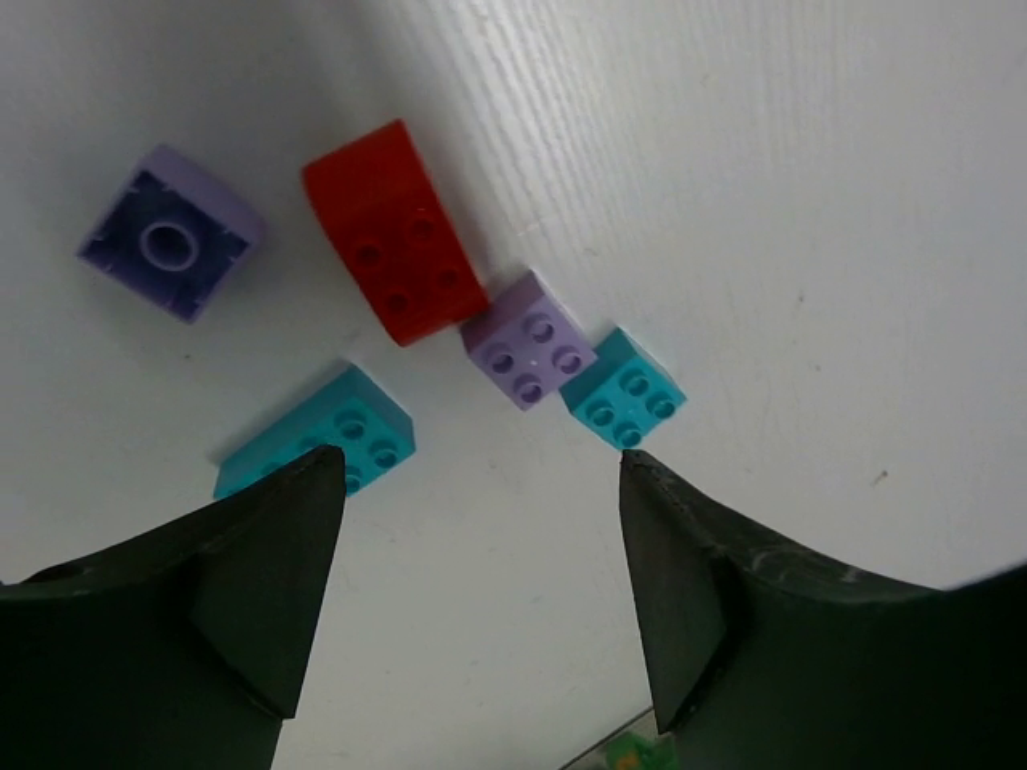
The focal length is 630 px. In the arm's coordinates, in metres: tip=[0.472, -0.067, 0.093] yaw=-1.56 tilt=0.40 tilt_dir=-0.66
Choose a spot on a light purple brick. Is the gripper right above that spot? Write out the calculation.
Light purple brick: at (530, 340)
Where the gripper would land: (435, 339)
Error right in the image ≈ 0.028 m
Error up in the image ≈ 0.002 m
Image right, in the arm's axes = (cos(yaw), sin(yaw)) = (cos(-1.56), sin(-1.56)) = (0.011, -1.000)
Image up, in the arm's axes = (-sin(yaw), cos(yaw)) = (1.000, 0.011)
Move = error right · image right + error up · image up = 0.028 · (0.011, -1.000) + 0.002 · (1.000, 0.011) = (0.002, -0.028) m
Target = tip + move = (0.472, -0.067) + (0.002, -0.028) = (0.474, -0.095) m
Distance to move = √(0.002² + (-0.028)²) = 0.028 m
Lined up (within 0.02 m)? 0.028 ≥ 0.02, so no
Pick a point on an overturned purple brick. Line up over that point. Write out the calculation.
Overturned purple brick: at (169, 233)
Where the gripper would land: (435, 339)
Error right in the image ≈ -0.069 m
Error up in the image ≈ 0.043 m
Image right, in the arm's axes = (cos(yaw), sin(yaw)) = (cos(-1.56), sin(-1.56)) = (0.011, -1.000)
Image up, in the arm's axes = (-sin(yaw), cos(yaw)) = (1.000, 0.011)
Move = error right · image right + error up · image up = -0.069 · (0.011, -1.000) + 0.043 · (1.000, 0.011) = (0.042, 0.069) m
Target = tip + move = (0.472, -0.067) + (0.042, 0.069) = (0.514, 0.002) m
Distance to move = √(0.042² + 0.069²) = 0.081 m
Lined up to begin with (within 0.02 m)? 0.081 ≥ 0.02, so no
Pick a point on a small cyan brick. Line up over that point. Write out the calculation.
Small cyan brick: at (623, 387)
Where the gripper would land: (435, 339)
Error right in the image ≈ 0.061 m
Error up in the image ≈ -0.021 m
Image right, in the arm's axes = (cos(yaw), sin(yaw)) = (cos(-1.56), sin(-1.56)) = (0.011, -1.000)
Image up, in the arm's axes = (-sin(yaw), cos(yaw)) = (1.000, 0.011)
Move = error right · image right + error up · image up = 0.061 · (0.011, -1.000) + (-0.021) · (1.000, 0.011) = (-0.020, -0.061) m
Target = tip + move = (0.472, -0.067) + (-0.020, -0.061) = (0.452, -0.128) m
Distance to move = √((-0.020)² + (-0.061)²) = 0.064 m
Lined up to begin with (within 0.02 m)? 0.064 ≥ 0.02, so no
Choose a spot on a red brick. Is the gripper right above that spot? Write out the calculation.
Red brick: at (393, 233)
Where the gripper would land: (435, 339)
Error right in the image ≈ -0.011 m
Error up in the image ≈ 0.038 m
Image right, in the arm's axes = (cos(yaw), sin(yaw)) = (cos(-1.56), sin(-1.56)) = (0.011, -1.000)
Image up, in the arm's axes = (-sin(yaw), cos(yaw)) = (1.000, 0.011)
Move = error right · image right + error up · image up = -0.011 · (0.011, -1.000) + 0.038 · (1.000, 0.011) = (0.038, 0.011) m
Target = tip + move = (0.472, -0.067) + (0.038, 0.011) = (0.510, -0.056) m
Distance to move = √(0.038² + 0.011²) = 0.040 m
Lined up (within 0.02 m)? 0.040 ≥ 0.02, so no
